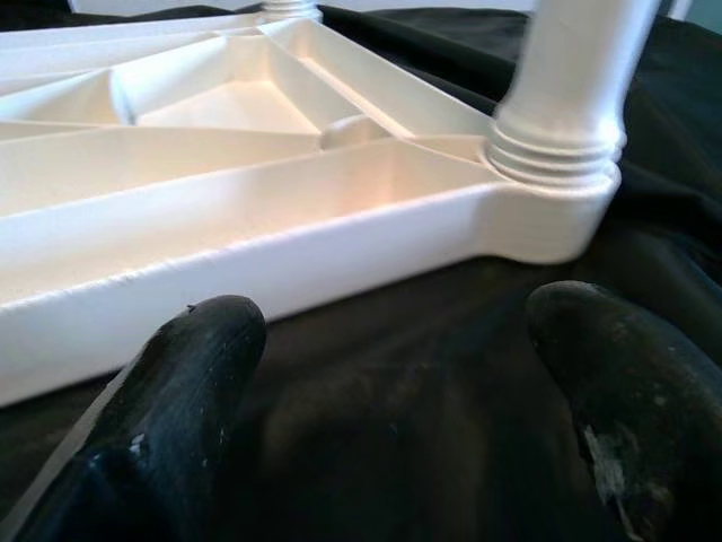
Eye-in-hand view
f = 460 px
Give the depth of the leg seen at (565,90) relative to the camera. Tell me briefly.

It's 0.144 m away.

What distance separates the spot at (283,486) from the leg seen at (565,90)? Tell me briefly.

That's roughly 0.141 m.

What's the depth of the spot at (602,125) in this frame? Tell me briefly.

Maybe 0.148 m.

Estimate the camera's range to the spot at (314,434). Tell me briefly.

Estimated at 0.117 m.

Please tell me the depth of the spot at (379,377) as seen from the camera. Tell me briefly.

Looks like 0.131 m.

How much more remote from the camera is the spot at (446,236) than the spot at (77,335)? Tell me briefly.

Around 0.039 m, I think.

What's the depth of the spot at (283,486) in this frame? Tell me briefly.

It's about 0.105 m away.

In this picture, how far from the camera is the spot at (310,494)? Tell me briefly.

0.104 m or so.

